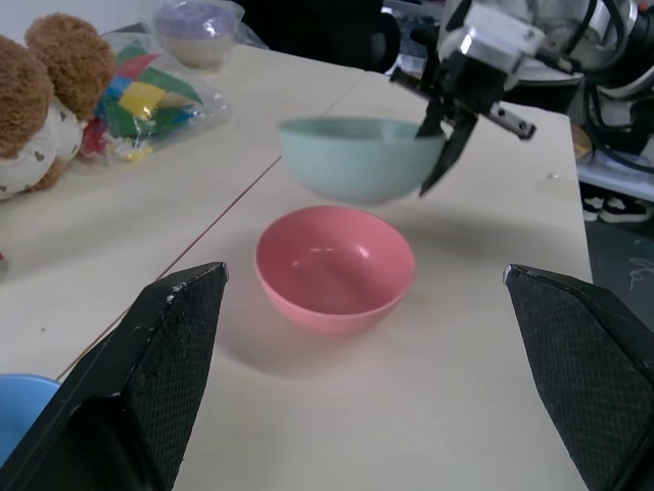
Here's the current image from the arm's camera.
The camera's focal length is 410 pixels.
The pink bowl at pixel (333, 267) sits 14.2 in from the camera.
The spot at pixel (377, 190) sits 11.5 in from the camera.
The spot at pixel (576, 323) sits 2.9 in from the camera.
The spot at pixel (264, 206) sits 16.8 in from the camera.
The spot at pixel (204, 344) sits 3.3 in from the camera.
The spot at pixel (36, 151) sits 14.1 in from the camera.
